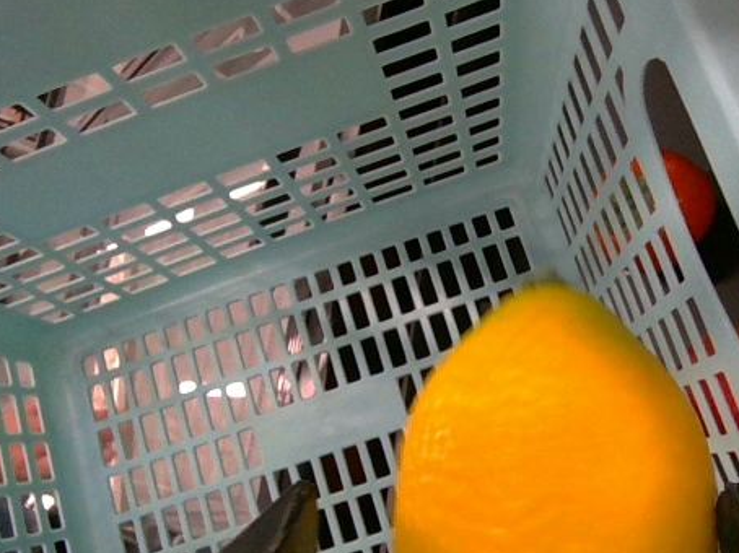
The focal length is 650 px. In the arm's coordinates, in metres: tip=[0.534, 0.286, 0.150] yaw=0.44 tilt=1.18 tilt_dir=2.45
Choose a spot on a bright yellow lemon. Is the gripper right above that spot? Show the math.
Bright yellow lemon: at (555, 518)
Going straight down, the gripper lands at: (508, 507)
Gap right in the image ≈ 0.011 m
Gap up in the image ≈ -0.004 m
Image right, in the arm's axes = (cos(yaw), sin(yaw)) = (cos(0.44), sin(0.44)) = (0.905, 0.426)
Image up, in the arm's axes = (-sin(yaw), cos(yaw)) = (-0.426, 0.905)
Move = gap right × image right + gap up × image up = 0.011 × (0.905, 0.426) + (-0.004) × (-0.426, 0.905) = (0.012, 0.001) m
New position = tip + move = (0.534, 0.286) + (0.012, 0.001) = (0.546, 0.287) m
Length of the move = √(0.012² + 0.001²) = 0.012 m
Lined up (within 0.02 m)? 0.012 < 0.02, so yes
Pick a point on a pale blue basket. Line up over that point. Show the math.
Pale blue basket: at (181, 209)
Going straight down, the gripper lands at: (508, 507)
Gap right in the image ≈ -0.206 m
Gap up in the image ≈ 0.181 m
Image right, in the arm's axes = (cos(yaw), sin(yaw)) = (cos(0.44), sin(0.44)) = (0.905, 0.426)
Image up, in the arm's axes = (-sin(yaw), cos(yaw)) = (-0.426, 0.905)
Move = gap right × image right + gap up × image up = -0.206 × (0.905, 0.426) + 0.181 × (-0.426, 0.905) = (-0.264, 0.076) m
New position = tip + move = (0.534, 0.286) + (-0.264, 0.076) = (0.270, 0.362) m
Length of the move = √((-0.264)² + 0.076²) = 0.275 m
Lined up to begin with (within 0.02 m)? 0.275 ≥ 0.02, so no
